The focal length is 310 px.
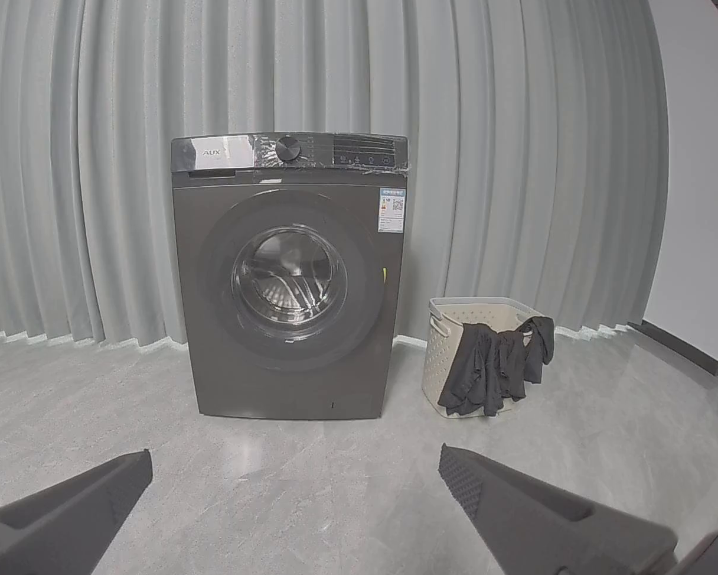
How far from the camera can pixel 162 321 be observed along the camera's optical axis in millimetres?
1265

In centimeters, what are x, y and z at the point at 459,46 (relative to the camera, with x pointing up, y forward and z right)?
(109.1, 120.6, 50.9)

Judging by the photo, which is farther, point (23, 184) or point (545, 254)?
point (545, 254)

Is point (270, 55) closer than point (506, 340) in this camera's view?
No

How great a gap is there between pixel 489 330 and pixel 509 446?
381 mm

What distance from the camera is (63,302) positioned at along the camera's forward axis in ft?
3.558

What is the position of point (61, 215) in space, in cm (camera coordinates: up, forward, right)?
(35.1, 95.1, -130.3)

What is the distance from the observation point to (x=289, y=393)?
871mm

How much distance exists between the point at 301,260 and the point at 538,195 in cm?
133.8

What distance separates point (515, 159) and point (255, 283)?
1.333 m

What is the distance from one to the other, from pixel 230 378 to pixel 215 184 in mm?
547

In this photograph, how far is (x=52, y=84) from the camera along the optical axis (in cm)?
76.3

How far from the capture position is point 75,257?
1.037 m

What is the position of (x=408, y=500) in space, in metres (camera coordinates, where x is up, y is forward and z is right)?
(-0.526, 0.679, 0.145)

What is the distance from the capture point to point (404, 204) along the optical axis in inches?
30.46

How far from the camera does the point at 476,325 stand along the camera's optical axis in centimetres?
88.6

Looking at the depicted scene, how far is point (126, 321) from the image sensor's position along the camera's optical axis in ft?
3.959

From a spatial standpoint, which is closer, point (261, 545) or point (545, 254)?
point (261, 545)

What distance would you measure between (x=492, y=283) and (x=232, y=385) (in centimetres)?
131.0

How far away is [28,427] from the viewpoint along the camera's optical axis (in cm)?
58.0

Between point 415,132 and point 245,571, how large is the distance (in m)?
1.580
